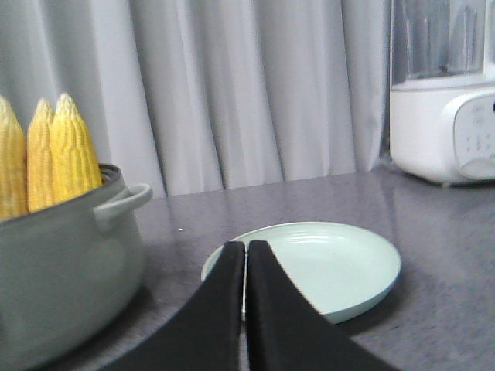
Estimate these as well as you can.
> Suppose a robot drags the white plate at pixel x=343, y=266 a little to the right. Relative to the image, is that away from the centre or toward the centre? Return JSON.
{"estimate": "away from the centre"}
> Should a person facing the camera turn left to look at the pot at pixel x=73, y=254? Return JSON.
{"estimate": "no"}
